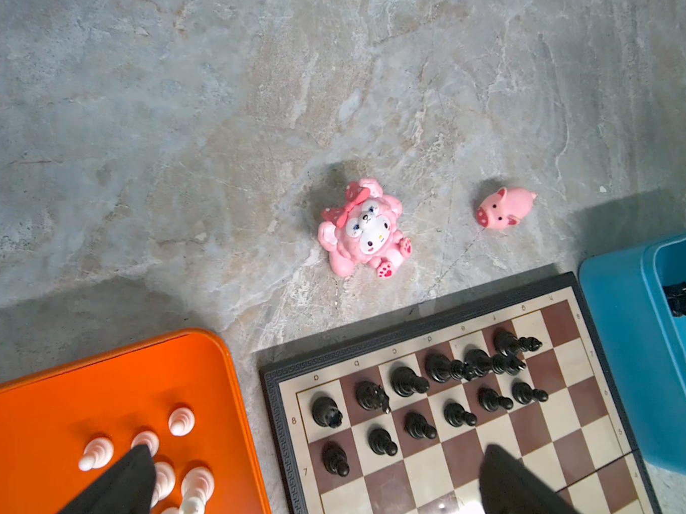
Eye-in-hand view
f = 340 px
Seen from the camera, the spot at [36, 455] lies at a depth of 0.183 metres.
Looking through the camera, the spot at [265, 10] is about 0.304 metres away.
Of the spot at [400, 75] and the spot at [108, 35], the one in front from the camera's view is the spot at [108, 35].
